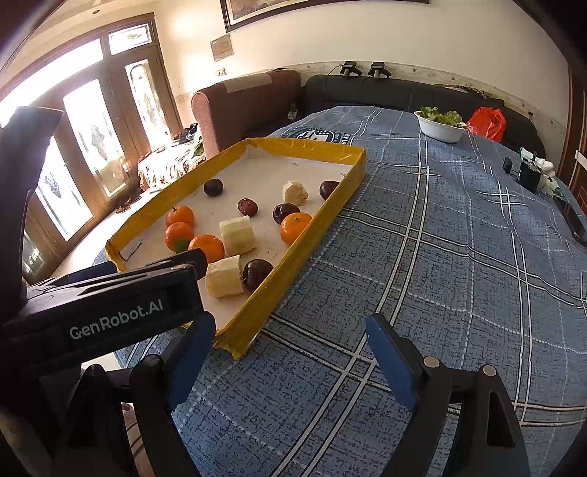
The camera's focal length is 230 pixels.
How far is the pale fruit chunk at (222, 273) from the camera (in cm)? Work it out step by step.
True span ~ 3.0 cm
Endpoints: (220, 259), (226, 295)
Span in the image = sqrt((226 - 220)**2 + (295 - 259)**2) = 36 px
Distance from the camera = focal length * true span / span in the image = 230 * 3.0 / 36 = 19.2 cm
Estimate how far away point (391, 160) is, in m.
0.338
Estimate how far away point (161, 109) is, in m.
2.330
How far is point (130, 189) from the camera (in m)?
2.422
